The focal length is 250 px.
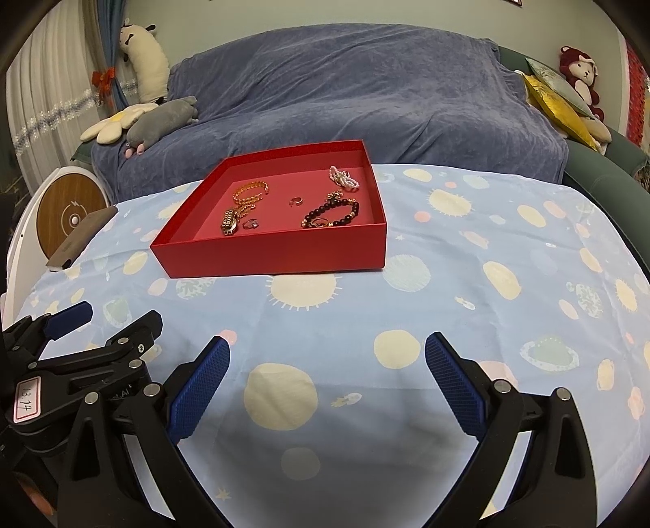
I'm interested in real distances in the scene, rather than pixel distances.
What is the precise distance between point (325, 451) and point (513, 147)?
3.382ft

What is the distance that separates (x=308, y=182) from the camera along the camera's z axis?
14.46 inches

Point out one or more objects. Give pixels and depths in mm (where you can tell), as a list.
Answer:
- shallow red tray [280, 254]: 217 mm
- dark bead bracelet [331, 213]
- gold bangle [252, 190]
- gold watch [228, 221]: 288 mm
- pearl bracelet [343, 178]

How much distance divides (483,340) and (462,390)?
0.401 feet

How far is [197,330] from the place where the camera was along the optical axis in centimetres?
19.7

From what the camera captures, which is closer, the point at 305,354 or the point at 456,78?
the point at 305,354

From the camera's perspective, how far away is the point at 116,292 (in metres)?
0.239

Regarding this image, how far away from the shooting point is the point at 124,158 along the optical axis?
2.837 feet

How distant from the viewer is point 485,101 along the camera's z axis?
2.593 feet

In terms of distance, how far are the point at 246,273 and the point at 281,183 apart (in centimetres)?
19.9

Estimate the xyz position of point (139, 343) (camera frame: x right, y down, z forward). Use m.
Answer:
(-0.105, 0.045, 0.108)

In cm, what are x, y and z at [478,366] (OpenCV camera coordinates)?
(5.6, 3.8, 7.4)

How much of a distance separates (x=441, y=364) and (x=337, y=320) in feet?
0.366

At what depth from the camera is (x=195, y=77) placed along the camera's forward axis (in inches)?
41.91

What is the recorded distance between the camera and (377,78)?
0.904 m

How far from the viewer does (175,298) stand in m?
0.226

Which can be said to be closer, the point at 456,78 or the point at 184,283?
the point at 184,283
